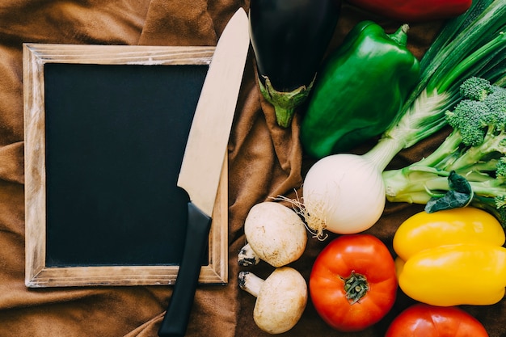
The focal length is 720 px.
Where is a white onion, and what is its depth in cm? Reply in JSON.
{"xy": [343, 194], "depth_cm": 58.2}
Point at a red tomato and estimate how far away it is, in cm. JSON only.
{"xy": [353, 282], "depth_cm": 58.7}
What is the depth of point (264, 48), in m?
0.578
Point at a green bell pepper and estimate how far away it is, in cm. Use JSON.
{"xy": [359, 90], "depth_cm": 58.1}
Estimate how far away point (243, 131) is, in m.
0.625
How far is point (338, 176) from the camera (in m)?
0.584
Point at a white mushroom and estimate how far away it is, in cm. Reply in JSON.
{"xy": [276, 298], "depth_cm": 58.0}
